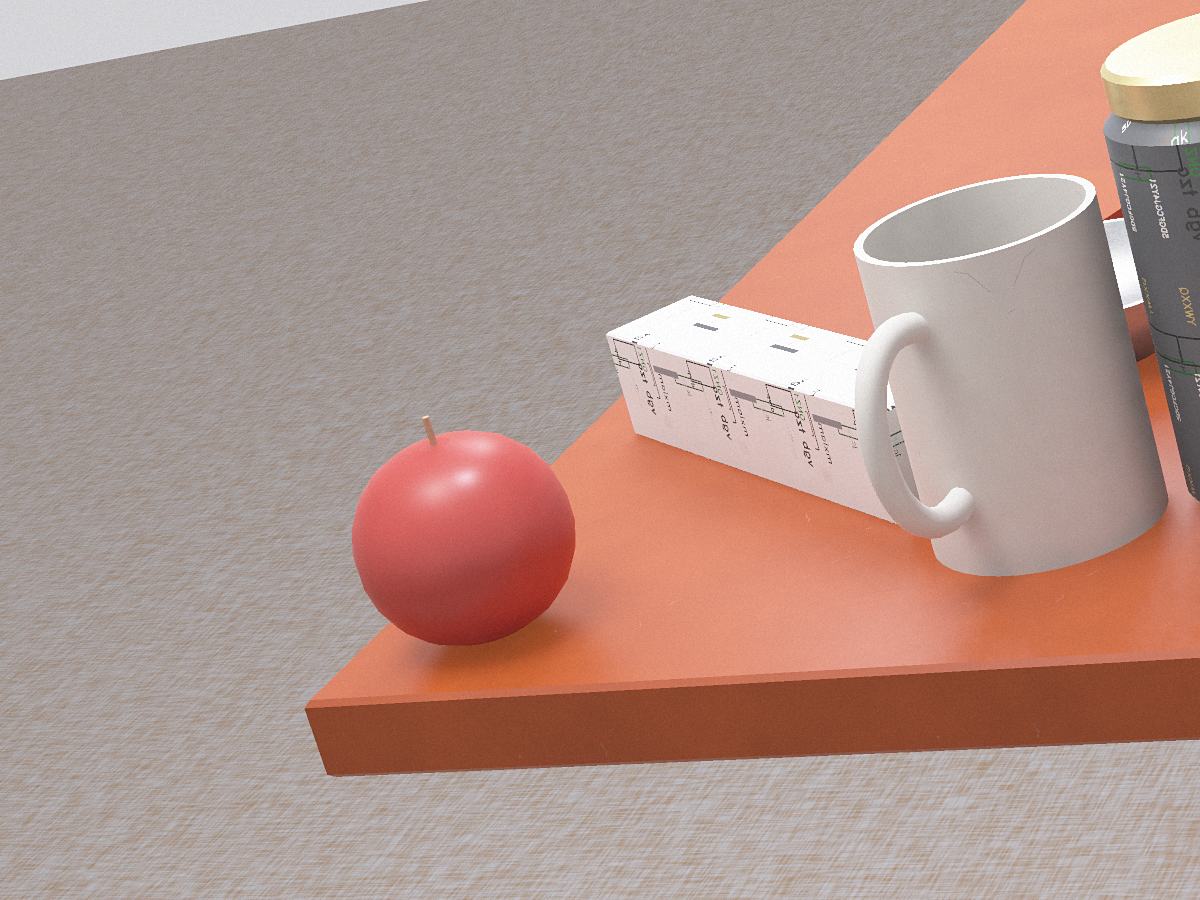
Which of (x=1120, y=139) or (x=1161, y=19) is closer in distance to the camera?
(x=1120, y=139)

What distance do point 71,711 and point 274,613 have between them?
246 millimetres

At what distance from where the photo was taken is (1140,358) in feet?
3.733

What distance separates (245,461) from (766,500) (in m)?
2.827

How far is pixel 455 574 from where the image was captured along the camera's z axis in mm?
1033

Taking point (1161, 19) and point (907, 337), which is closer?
point (907, 337)

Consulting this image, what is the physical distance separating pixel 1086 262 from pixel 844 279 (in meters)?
0.368

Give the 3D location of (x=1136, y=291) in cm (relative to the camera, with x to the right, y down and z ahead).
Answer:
(20.4, -6.0, 119.2)

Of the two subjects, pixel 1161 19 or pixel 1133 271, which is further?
pixel 1161 19

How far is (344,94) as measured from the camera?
229.29 inches

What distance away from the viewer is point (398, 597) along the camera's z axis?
1043mm

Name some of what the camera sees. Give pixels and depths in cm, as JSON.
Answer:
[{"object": "box", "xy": [753, 396], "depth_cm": 112.2}]

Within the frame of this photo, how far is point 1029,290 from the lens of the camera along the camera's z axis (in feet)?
3.164

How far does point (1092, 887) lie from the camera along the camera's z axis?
2.343 metres

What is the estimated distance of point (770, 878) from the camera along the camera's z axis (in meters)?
2.499

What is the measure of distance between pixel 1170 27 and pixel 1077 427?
0.424 feet

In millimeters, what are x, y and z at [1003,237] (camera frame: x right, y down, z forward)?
(133, -70, 1034)

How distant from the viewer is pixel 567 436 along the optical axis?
364.7cm
